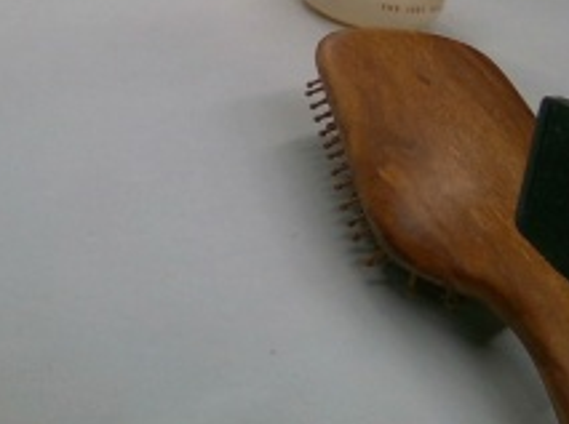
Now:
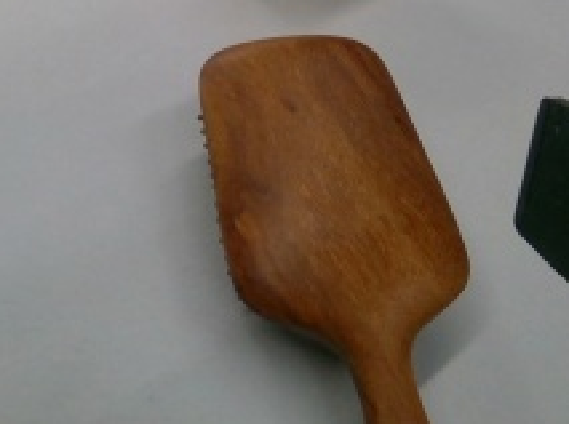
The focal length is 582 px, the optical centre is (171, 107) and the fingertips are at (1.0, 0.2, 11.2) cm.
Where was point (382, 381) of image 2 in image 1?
out of view
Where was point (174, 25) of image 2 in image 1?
[249, 36]
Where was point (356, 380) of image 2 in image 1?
[532, 344]
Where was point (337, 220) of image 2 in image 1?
[495, 180]
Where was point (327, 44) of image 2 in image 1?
[448, 41]
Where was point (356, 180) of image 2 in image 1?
[505, 151]
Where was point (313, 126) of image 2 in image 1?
[451, 99]
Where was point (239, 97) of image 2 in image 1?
[367, 66]
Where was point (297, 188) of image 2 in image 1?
[445, 147]
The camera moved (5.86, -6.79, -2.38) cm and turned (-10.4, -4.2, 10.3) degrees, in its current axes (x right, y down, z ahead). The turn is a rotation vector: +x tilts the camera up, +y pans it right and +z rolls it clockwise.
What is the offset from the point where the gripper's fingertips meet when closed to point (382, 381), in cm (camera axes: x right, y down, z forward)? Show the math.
In image 1: out of view, so can't triangulate
Depth ≈ 17.2 cm
Right of the camera = (x − centre x) × depth / focal length = (382 − 171) × 17.2 / 582 = 6.2 cm
Down from the camera = (y − centre y) × depth / focal length = (381 − 107) × 17.2 / 582 = 8.1 cm
Offset = (right, down, depth) − fingertips = (6.2, 8.1, 17.2) − (1.0, 0.2, 11.2) = (5.2, 7.9, 6.0) cm
Between the fingers? no
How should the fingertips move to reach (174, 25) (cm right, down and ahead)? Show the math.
In image 1: (249, 36)
Lens distortion: small
Without the rotation = (249, 36) rotated by (10.4, 4.2, -10.3) degrees = (272, -94)
Disparity in y = -94 − 25 = -119 px
Pixels from centre = -94 − 107 = -201 px
Depth = (focal length × move down − pixels from centre × move ahead) / disparity = (582 × (-6.79) − (-201) × (-2.38)) / (-119) = (-3951.78 − 478.38) / (-119) = -4430.16 / (-119) = 37.2 cm
Right of the camera = (x − centre x) × depth / focal length = (174 − 171) × 37.2 / 582 = 0.2 cm
Down from the camera = (y − centre y) × depth / focal length = (25 − 107) × 37.2 / 582 = -5.2 cm
Offset = (right, down, depth) − fingertips = (0.2, -5.2, 37.2) − (1.0, 0.2, 11.2) = (-0.8, -5.4, 26.0) cm
Between the fingers? no
